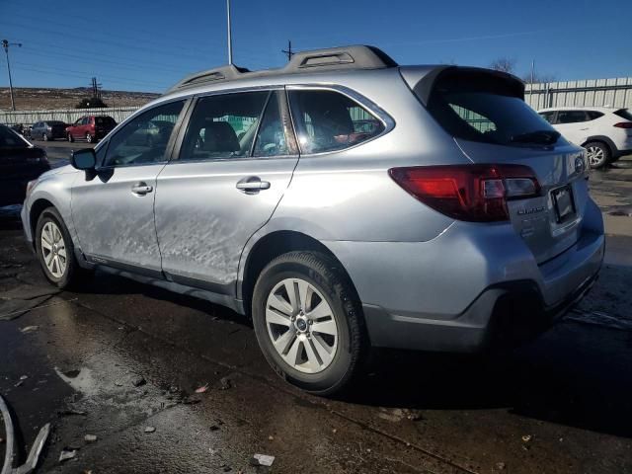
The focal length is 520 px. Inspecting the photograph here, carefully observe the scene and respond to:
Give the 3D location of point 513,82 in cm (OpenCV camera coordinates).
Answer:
(127, -99, 333)

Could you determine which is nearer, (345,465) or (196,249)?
(345,465)

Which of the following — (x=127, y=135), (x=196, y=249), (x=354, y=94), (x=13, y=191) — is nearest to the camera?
(x=354, y=94)

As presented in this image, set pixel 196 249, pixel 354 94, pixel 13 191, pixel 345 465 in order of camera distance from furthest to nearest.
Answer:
pixel 13 191 → pixel 196 249 → pixel 354 94 → pixel 345 465

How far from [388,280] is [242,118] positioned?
164 cm

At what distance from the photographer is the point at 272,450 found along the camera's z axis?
251 cm

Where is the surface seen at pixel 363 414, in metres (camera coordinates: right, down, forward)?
(0.26, 0.96, 2.80)

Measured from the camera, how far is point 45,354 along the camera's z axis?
3.67 metres

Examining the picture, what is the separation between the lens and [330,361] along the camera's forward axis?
283 centimetres

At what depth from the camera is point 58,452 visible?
2518 mm

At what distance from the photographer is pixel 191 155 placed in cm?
365

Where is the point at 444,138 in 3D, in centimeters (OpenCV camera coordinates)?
(62, -47, 251)

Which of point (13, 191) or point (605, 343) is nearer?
point (605, 343)

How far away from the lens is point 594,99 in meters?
22.3

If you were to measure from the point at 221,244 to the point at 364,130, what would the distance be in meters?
1.16

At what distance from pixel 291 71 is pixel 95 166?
212cm

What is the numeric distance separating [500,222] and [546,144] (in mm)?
830

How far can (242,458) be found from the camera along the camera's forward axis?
2453mm

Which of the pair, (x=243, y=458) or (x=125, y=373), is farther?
(x=125, y=373)

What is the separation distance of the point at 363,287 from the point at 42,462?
5.67ft

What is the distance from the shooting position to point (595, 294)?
179 inches

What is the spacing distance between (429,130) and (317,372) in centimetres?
144

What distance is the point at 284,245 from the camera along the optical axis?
9.81ft
